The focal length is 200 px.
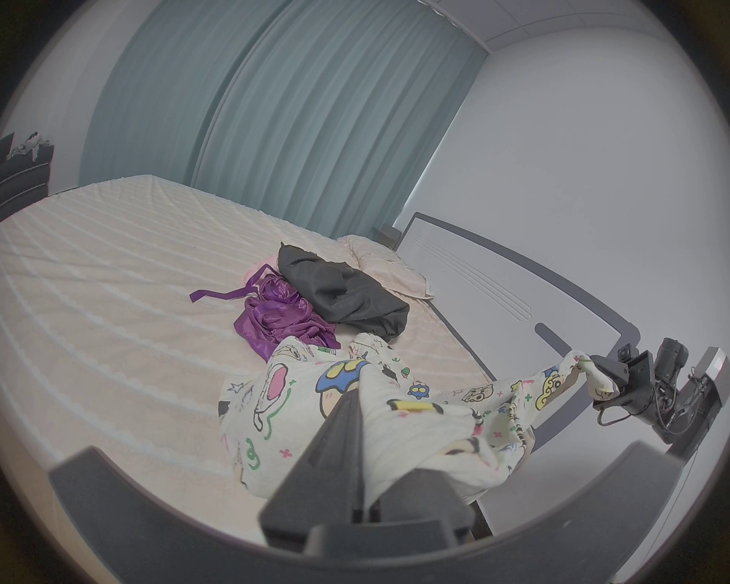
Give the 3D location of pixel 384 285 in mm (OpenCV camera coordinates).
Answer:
(97, -31, 959)

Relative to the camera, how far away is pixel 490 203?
0.86 meters

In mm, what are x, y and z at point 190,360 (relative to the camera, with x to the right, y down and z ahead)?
(-277, 109, 241)

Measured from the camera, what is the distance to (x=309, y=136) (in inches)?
47.44

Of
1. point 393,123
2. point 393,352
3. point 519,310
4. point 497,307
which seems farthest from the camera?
point 393,123

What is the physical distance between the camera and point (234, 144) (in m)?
1.08

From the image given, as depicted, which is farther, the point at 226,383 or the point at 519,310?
the point at 519,310

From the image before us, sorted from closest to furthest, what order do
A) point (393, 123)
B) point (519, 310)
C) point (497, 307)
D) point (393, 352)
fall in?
1. point (393, 352)
2. point (519, 310)
3. point (497, 307)
4. point (393, 123)

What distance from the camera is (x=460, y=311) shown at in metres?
0.85

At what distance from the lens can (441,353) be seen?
2.183 ft

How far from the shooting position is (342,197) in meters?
1.51

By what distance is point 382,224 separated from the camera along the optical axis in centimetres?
182.3

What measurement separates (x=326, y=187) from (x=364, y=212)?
0.43 m

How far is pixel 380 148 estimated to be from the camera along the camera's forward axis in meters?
1.40

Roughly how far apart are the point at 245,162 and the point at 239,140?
0.18 m

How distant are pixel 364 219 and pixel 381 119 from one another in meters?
0.87

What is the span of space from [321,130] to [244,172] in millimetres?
659

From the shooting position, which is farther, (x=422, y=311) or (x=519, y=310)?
(x=422, y=311)

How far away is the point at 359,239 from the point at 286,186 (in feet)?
2.40

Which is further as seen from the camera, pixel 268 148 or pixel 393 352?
pixel 268 148

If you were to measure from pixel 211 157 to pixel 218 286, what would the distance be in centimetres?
144.0

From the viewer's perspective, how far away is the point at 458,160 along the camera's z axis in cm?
117.1

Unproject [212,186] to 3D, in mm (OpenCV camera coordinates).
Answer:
(-1178, -817, 1182)
